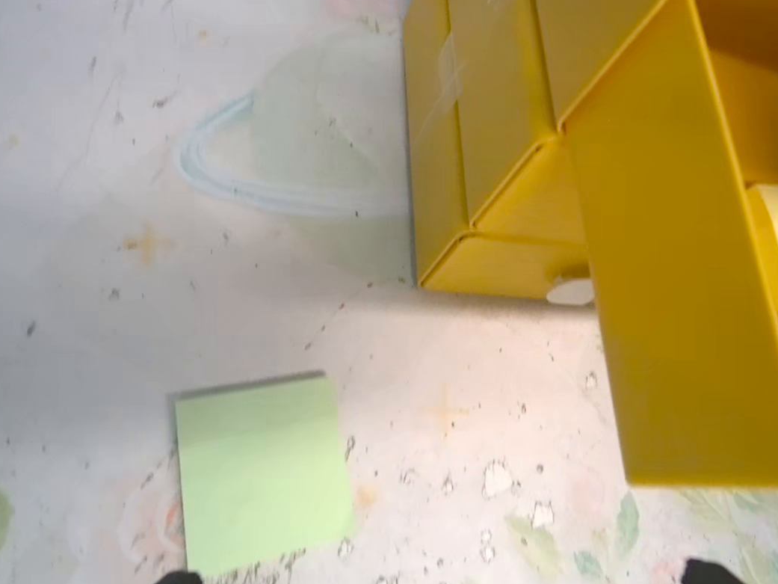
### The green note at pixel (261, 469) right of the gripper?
No.

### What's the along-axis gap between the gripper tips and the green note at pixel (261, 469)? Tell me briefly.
Still 12.5 centimeters.

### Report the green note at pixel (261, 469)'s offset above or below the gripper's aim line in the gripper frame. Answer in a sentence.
Go 10.1 centimeters down.

